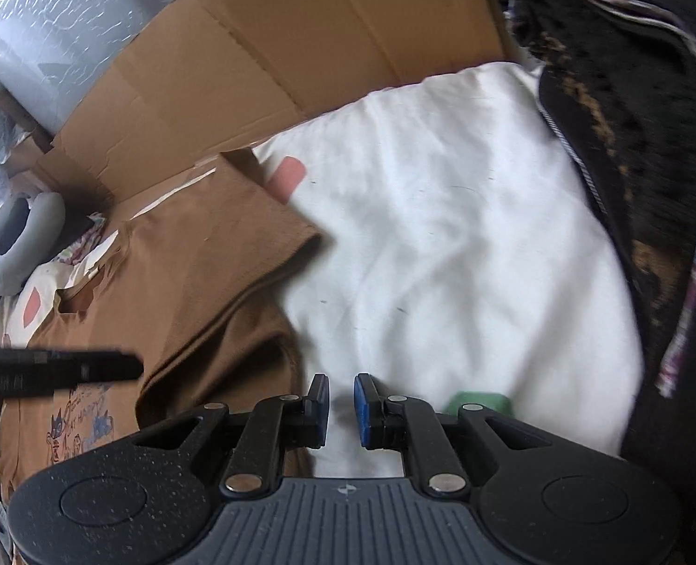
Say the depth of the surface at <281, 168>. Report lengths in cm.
29.7cm.
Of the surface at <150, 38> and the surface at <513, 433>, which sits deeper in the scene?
The surface at <150, 38>.
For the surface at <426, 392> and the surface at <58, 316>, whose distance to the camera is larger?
The surface at <58, 316>.
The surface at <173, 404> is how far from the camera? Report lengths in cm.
19.7cm.
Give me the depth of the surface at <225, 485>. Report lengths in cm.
5.3cm.
